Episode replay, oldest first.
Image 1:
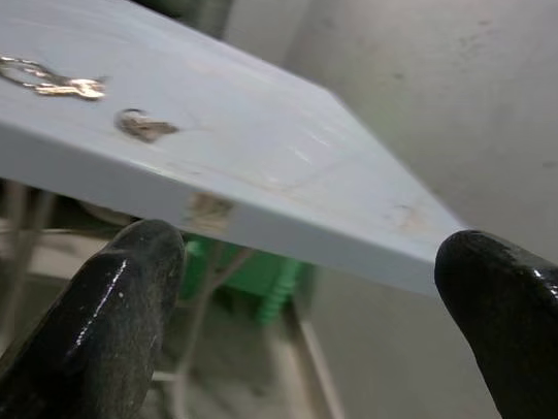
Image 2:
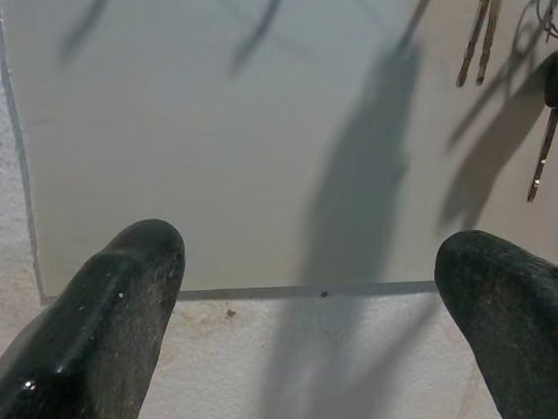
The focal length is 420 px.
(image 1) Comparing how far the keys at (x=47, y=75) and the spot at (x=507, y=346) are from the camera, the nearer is the spot at (x=507, y=346).
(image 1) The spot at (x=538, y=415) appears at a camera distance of 6.9 cm.
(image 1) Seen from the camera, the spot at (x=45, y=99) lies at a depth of 30.6 cm.
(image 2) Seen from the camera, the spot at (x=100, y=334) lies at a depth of 6.2 cm.
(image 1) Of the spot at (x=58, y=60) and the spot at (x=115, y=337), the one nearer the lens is the spot at (x=115, y=337).
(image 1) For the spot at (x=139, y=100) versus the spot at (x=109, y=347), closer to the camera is the spot at (x=109, y=347).
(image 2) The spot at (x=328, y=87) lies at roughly 18.6 cm from the camera.
